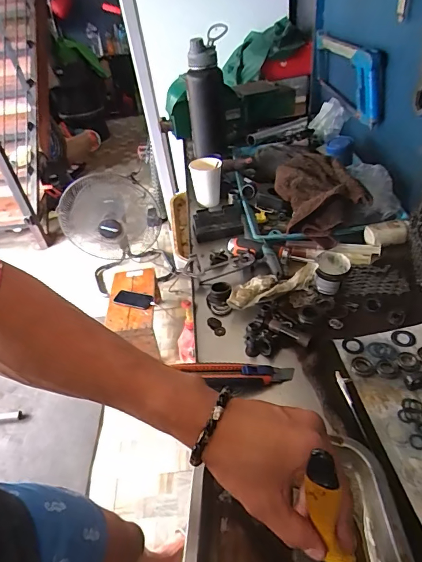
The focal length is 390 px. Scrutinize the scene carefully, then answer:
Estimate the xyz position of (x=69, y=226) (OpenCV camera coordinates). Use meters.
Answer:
(-0.811, -0.312, 2.217)

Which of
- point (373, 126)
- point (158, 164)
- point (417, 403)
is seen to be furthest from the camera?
point (158, 164)

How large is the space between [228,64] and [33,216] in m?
1.589

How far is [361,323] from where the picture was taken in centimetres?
56.5

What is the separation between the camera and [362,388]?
485 millimetres

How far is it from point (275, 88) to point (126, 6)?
579mm

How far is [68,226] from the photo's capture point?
2215mm

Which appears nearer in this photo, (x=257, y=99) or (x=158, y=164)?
(x=257, y=99)

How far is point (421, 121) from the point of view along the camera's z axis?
64.2 cm

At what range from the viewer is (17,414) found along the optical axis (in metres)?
1.562

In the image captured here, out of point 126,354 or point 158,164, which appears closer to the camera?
point 126,354

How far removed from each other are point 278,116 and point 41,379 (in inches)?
43.75

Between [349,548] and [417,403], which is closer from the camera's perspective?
[349,548]

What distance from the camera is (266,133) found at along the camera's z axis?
1.077m

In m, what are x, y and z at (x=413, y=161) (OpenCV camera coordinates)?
(0.381, -0.225, 0.729)

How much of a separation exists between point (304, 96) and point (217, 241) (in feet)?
2.658

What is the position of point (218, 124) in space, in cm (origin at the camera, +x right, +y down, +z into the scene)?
(2.1, -41.7, 102.7)

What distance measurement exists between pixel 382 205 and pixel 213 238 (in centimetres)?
32.8

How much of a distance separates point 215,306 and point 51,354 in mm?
342

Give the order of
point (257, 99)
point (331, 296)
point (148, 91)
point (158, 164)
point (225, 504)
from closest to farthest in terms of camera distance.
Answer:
point (225, 504) < point (331, 296) < point (257, 99) < point (148, 91) < point (158, 164)

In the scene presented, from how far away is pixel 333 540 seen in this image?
0.294 m

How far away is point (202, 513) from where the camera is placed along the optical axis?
370 millimetres

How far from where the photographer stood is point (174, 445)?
138.1 centimetres
